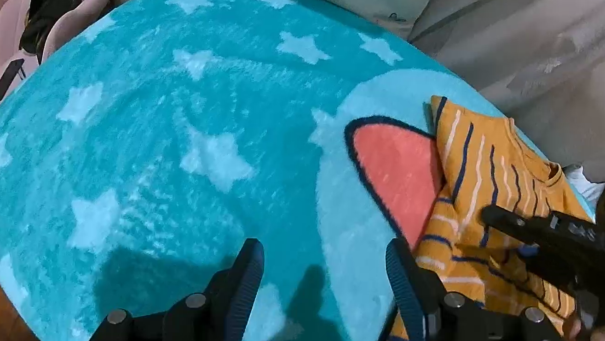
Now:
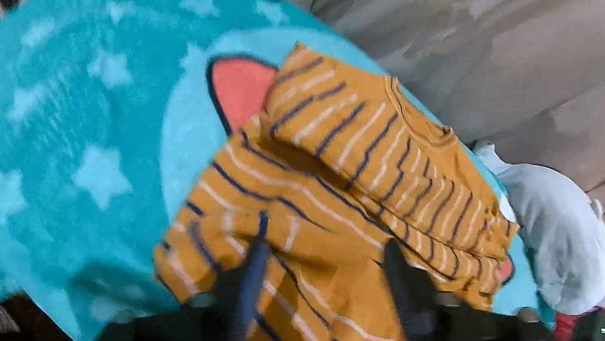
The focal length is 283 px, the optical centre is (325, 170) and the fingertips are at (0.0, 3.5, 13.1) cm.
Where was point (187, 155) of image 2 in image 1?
[359, 273]
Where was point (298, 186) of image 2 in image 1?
[476, 277]
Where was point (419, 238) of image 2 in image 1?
[550, 290]
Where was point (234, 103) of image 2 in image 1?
[391, 190]
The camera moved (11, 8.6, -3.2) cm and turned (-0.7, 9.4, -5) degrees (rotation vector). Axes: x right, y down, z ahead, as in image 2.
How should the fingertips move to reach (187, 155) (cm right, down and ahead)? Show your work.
Same point in image 1: (359, 273)
Lens distortion: too large to triangulate
Depth ≈ 22.7 cm
Right of the camera ≈ -12.2 cm
Down from the camera ≈ -1.3 cm
From the fingertips = (right, down, depth) - fingertips = (-12.2, -1.3, 22.7) - (0.0, 3.5, 13.1) = (-12.2, -4.8, 9.6) cm
Would closing now pinch that exact spot? no
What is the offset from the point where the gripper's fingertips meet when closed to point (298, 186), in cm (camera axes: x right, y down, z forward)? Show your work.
Same point in image 1: (476, 277)
Lens distortion: too large to triangulate
Depth ≈ 24.7 cm
Right of the camera = (x - centre x) · depth / focal length = (298 - 325) · 24.7 / 283 = -2.4 cm
Down from the camera = (y - centre y) · depth / focal length = (186 - 170) · 24.7 / 283 = 1.4 cm
From the fingertips = (right, down, depth) - fingertips = (-2.4, 1.4, 24.7) - (0.0, 3.5, 13.1) = (-2.4, -2.1, 11.6) cm
Would closing now pinch that exact spot? no
